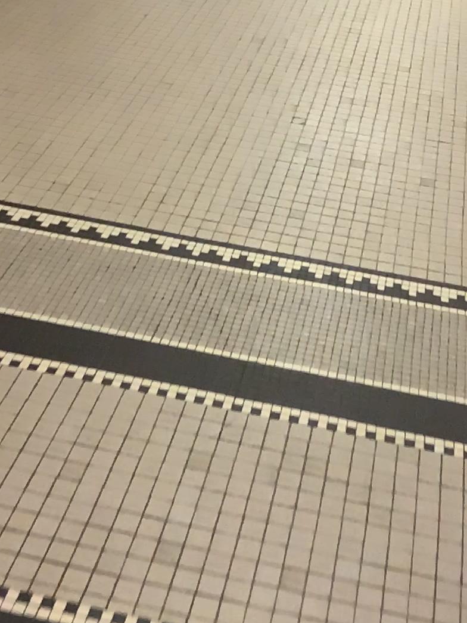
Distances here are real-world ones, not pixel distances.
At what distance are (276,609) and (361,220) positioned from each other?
4.11ft

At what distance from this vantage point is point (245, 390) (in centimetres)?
203

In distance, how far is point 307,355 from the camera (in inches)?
84.0

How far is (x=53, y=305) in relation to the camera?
2.21 meters

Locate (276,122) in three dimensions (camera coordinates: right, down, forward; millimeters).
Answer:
(139, -609, 3027)

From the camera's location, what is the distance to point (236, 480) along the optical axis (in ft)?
6.02

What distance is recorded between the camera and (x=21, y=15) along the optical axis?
358cm

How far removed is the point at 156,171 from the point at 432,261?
0.83 meters

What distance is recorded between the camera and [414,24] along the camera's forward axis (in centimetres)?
387

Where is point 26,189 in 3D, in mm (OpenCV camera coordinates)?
(-562, -332, 2590)

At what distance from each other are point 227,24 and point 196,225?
148cm

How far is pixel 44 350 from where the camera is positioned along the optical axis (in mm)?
2082

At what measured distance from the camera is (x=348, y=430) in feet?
6.41

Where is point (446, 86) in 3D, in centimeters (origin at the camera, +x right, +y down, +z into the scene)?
(77, -82, 337)

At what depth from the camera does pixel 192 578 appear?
1651mm
